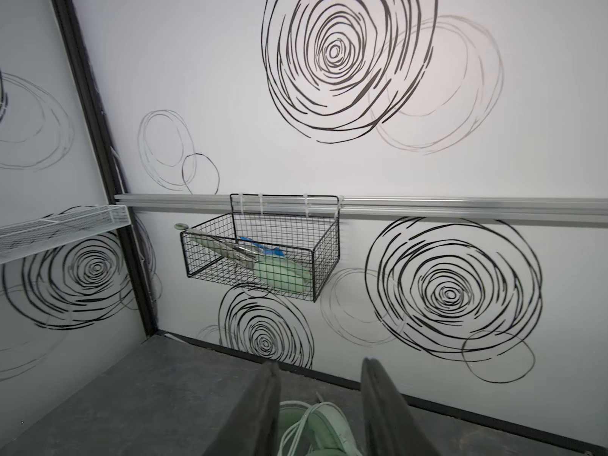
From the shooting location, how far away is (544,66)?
0.347m

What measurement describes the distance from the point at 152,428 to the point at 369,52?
2.688 ft

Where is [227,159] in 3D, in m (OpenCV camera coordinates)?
(-0.181, -0.154, 0.622)

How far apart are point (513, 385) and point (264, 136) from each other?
70.7 centimetres

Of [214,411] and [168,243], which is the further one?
[168,243]

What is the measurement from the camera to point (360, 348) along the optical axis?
616mm

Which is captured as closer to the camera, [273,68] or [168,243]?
[273,68]

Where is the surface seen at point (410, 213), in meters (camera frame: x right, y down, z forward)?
(0.197, -0.025, 0.455)

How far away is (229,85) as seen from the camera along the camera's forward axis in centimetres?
56.1

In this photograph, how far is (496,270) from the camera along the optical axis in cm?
44.8

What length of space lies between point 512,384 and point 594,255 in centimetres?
27.9

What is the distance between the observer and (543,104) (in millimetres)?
359

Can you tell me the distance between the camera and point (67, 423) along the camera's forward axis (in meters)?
0.593

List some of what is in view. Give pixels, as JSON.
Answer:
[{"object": "black wire basket", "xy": [263, 253]}]

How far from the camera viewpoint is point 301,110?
1.680 ft

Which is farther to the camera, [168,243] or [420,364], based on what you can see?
[168,243]

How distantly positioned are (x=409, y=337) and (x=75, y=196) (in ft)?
2.973

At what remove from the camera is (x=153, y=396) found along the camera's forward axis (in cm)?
63.3
